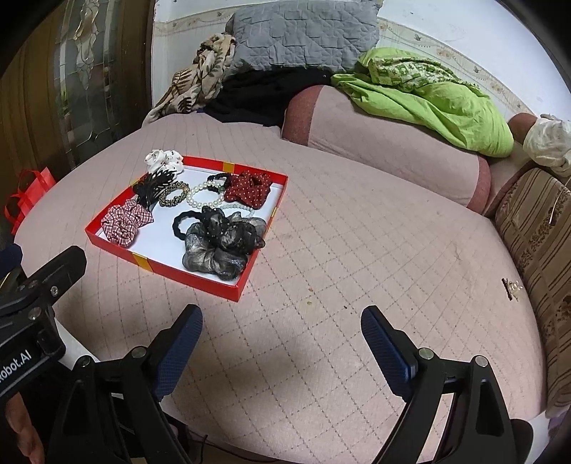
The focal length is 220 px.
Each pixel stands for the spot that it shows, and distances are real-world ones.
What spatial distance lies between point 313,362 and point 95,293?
0.278 m

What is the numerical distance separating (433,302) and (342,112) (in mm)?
585

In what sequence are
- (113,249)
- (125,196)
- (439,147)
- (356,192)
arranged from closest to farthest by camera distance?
1. (113,249)
2. (125,196)
3. (356,192)
4. (439,147)

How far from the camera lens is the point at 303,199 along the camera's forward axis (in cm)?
40.2

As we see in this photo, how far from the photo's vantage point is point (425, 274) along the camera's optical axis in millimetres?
313

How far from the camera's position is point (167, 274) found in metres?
0.232

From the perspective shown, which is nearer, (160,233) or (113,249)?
(113,249)

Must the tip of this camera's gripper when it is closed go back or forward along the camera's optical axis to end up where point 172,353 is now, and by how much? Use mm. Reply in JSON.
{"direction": "back", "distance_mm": 58}

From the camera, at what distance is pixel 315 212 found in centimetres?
37.9

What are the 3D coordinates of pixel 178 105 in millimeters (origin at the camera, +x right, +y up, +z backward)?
(-411, 562, -670)

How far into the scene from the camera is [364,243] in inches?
13.50

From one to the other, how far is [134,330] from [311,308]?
20.6cm

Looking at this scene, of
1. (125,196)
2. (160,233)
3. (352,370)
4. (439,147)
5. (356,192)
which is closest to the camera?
(352,370)

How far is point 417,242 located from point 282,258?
275mm

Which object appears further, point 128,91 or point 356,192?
point 128,91

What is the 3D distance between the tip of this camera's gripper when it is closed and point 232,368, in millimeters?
110

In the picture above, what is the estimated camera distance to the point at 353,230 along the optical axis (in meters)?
0.362

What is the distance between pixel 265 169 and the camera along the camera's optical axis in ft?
1.541

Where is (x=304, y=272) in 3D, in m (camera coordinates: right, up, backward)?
(0.029, -0.034, -0.282)

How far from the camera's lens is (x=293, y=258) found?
11.71 inches

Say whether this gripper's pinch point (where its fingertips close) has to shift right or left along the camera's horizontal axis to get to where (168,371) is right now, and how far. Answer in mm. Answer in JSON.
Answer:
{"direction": "left", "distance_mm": 44}

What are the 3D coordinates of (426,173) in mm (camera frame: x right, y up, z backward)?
(470, 236, -572)

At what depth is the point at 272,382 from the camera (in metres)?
0.181

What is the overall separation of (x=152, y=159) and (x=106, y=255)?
206 millimetres

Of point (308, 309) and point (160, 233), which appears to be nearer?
point (308, 309)

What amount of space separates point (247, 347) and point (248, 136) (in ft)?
1.935

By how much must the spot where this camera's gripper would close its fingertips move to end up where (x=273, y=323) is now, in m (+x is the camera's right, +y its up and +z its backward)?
(-0.010, -0.046, -0.095)
